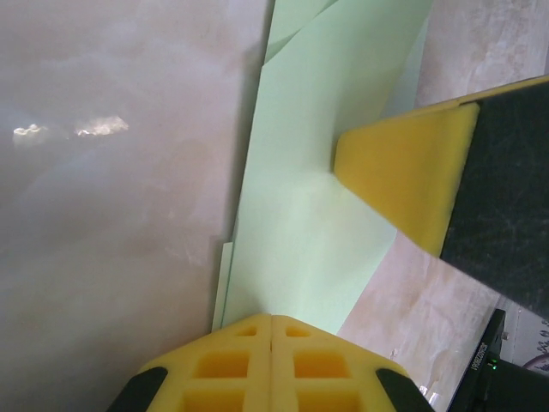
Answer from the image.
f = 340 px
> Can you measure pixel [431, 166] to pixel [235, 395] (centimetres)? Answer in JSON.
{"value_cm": 5.8}
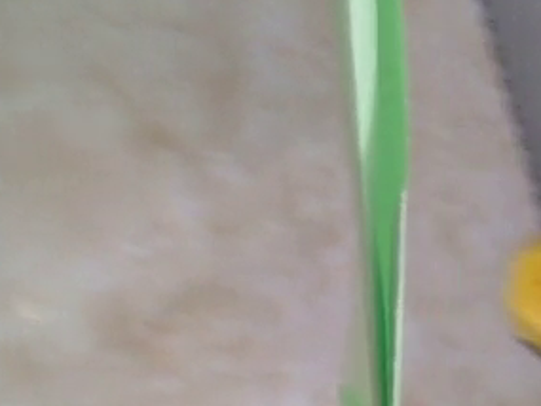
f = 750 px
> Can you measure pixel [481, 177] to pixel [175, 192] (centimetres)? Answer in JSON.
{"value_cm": 30.0}
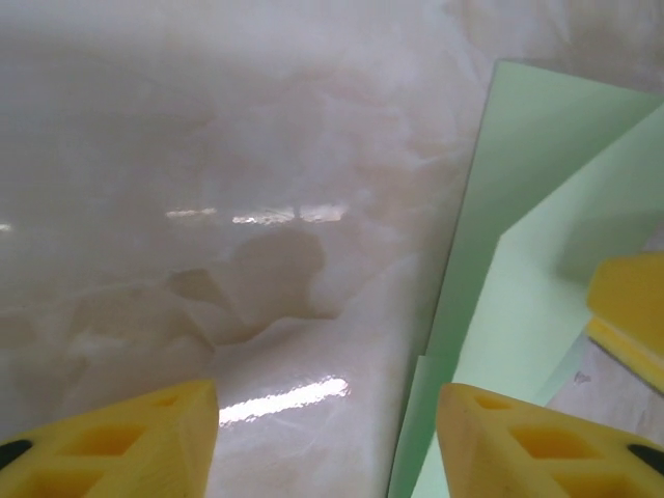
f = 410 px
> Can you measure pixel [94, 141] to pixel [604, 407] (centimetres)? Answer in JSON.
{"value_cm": 23.8}
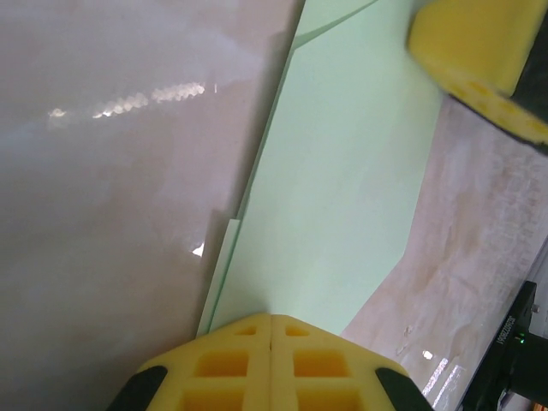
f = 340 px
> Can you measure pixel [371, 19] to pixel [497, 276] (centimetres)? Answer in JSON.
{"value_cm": 27.4}
